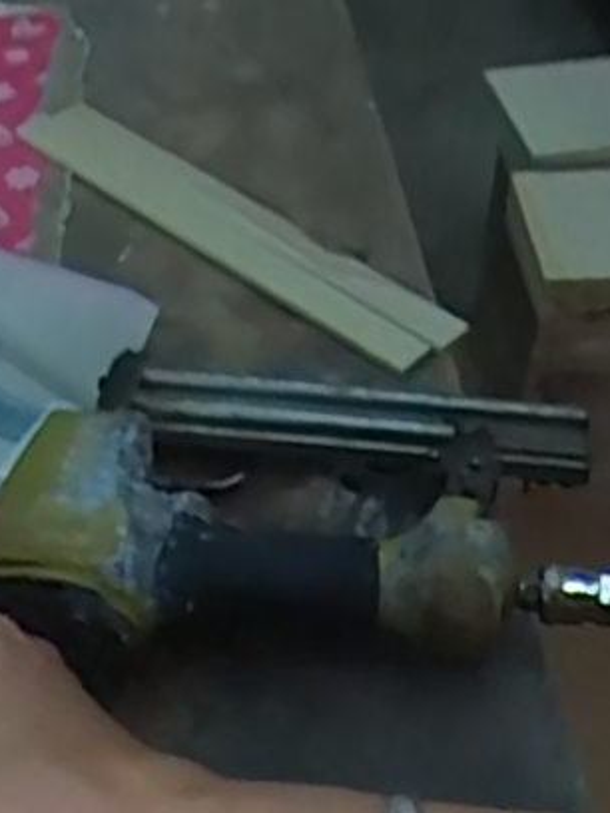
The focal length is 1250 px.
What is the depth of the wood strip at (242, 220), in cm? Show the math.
Edges: (33, 116), (437, 350)
Real size ≈ 24.2 cm
Size in the image = √((437 - 33)² + (350 - 116)²) = 467 px
Distance = focal length × real size / size in the image = 1250 × 24.2 / 467 = 64.8 cm
